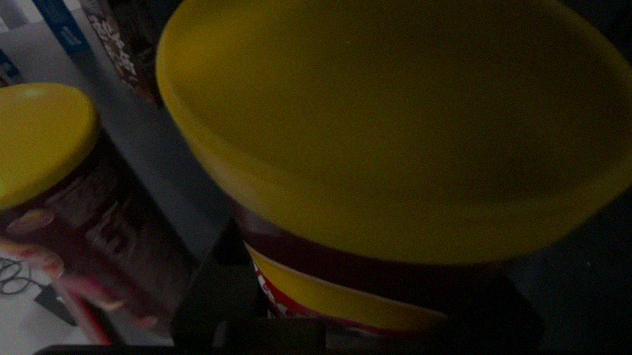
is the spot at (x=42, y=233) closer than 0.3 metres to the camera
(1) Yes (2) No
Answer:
1
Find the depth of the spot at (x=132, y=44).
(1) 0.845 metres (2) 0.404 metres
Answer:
2
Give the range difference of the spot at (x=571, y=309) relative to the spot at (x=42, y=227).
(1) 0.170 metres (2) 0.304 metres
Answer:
1
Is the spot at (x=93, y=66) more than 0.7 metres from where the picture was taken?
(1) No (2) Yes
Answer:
1
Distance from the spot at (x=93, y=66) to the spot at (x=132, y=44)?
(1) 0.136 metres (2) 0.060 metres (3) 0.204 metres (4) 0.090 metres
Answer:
3
